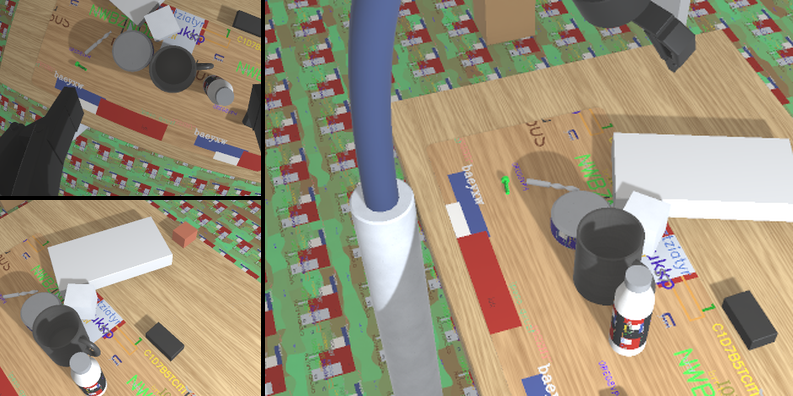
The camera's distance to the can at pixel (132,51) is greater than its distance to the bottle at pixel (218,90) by 11.1 centimetres.
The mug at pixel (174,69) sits 50.4 centimetres from the camera.
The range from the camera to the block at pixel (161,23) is 44.4 centimetres.
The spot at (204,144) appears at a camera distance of 52.8 centimetres.
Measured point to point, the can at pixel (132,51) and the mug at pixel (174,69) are 9.8 centimetres apart.
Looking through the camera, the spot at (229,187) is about 147.5 centimetres away.
